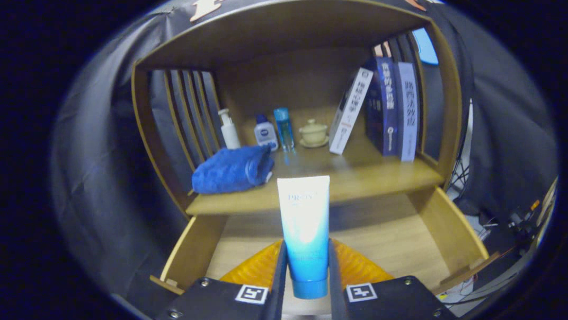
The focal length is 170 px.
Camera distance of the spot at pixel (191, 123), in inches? 14.9 inches
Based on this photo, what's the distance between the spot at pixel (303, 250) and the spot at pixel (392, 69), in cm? 39.6 centimeters
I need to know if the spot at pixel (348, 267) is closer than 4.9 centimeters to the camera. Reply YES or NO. NO
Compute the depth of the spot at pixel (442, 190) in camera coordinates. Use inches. 8.7 inches
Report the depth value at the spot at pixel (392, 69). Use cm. 26.4 centimeters
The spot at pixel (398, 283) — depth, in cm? 4.7 centimeters
